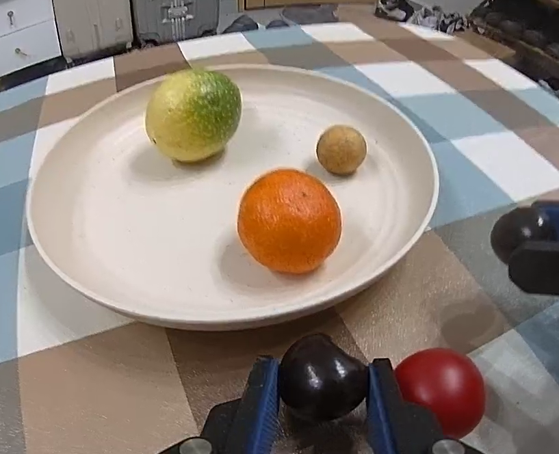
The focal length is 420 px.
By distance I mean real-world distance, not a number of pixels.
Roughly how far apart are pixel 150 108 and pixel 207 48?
203 mm

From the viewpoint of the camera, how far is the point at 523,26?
128.9 centimetres

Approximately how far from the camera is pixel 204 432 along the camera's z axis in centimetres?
8.7

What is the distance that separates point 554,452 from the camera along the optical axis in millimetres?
113

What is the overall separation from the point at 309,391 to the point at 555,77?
165.5cm

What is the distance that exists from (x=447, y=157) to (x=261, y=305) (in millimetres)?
158

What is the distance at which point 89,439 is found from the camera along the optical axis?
0.398 ft

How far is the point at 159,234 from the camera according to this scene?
18.9cm

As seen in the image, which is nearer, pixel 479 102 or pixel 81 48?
pixel 479 102

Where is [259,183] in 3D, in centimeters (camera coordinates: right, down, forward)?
(-0.8, -1.7, 15.9)

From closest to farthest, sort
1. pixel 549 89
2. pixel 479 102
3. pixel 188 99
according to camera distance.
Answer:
pixel 188 99 < pixel 479 102 < pixel 549 89

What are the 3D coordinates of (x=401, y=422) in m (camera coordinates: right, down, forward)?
(0.028, 0.045, 0.087)

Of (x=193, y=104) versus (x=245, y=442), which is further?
(x=193, y=104)

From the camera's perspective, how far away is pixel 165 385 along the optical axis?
0.139 m

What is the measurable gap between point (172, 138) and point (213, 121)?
2.2cm

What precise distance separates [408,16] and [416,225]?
7.097ft

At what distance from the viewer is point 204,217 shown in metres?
0.197

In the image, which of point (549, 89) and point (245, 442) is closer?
point (245, 442)

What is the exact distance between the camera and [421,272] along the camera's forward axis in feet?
0.580

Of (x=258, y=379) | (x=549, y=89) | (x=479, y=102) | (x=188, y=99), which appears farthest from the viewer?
(x=549, y=89)

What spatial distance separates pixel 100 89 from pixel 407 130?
24.7 centimetres

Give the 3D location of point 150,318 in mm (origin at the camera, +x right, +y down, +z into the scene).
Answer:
(-41, 28, 127)

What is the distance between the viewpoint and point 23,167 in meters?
0.237
